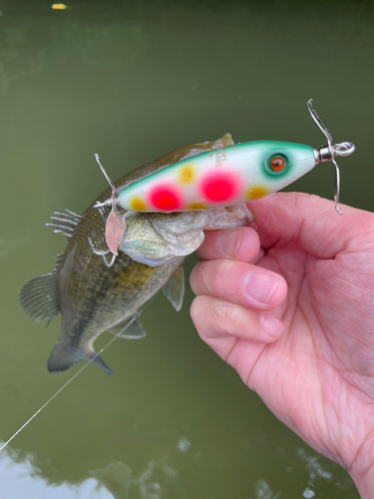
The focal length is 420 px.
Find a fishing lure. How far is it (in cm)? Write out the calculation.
Pixel: (217, 179)
Edge pixels: (94, 207), (351, 143)
Size in pixels = √((351 − 94)² + (207 − 143)²) = 265 px
Actual size ≈ 11.0 cm
Distance from the camera = focal length × actual size / size in pixels = 420 × 11.0 / 265 = 17.4 cm
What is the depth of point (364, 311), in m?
0.230
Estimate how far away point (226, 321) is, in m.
0.254
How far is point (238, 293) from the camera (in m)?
0.240
